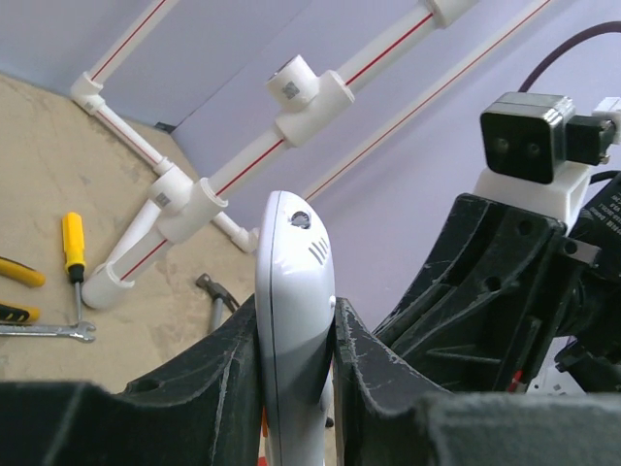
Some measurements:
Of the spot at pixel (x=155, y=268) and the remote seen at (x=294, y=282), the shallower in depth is the remote seen at (x=294, y=282).
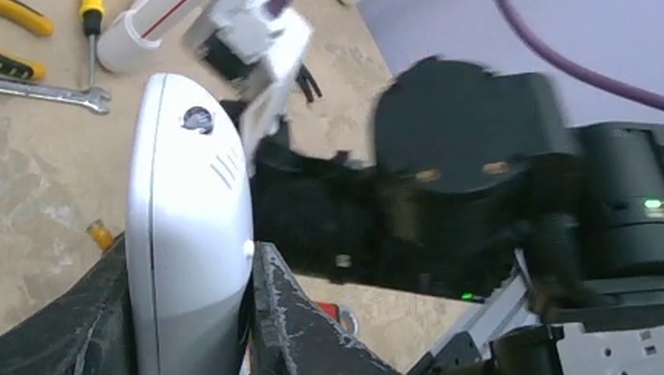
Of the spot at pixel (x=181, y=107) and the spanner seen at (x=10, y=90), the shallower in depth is the spot at pixel (x=181, y=107).
